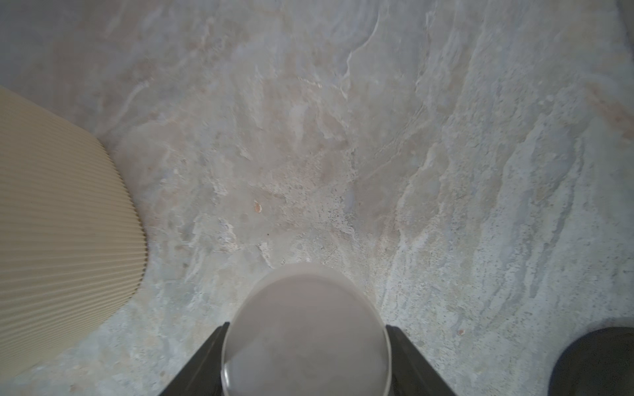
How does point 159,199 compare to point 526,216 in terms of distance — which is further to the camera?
point 159,199

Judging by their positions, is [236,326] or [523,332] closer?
[236,326]

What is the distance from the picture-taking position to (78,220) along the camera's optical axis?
0.547ft

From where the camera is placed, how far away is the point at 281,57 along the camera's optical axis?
0.768 feet

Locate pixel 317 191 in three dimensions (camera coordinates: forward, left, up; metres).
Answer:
(0.212, -0.009, 0.016)

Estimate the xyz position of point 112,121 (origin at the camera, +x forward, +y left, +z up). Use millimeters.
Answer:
(248, 217, 93)

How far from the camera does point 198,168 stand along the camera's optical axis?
0.752ft

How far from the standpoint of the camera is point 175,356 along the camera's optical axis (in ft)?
0.685

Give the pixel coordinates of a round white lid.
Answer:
(306,309)

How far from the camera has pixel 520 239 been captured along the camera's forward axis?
187mm

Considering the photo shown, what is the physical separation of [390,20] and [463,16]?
0.225ft

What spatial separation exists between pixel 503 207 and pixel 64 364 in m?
0.438

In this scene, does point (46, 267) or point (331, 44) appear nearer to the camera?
point (46, 267)

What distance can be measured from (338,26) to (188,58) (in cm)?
16.6

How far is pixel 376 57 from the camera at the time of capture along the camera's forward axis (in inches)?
8.75

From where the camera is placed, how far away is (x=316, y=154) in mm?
217

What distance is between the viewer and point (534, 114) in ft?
0.651

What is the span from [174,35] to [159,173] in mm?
151
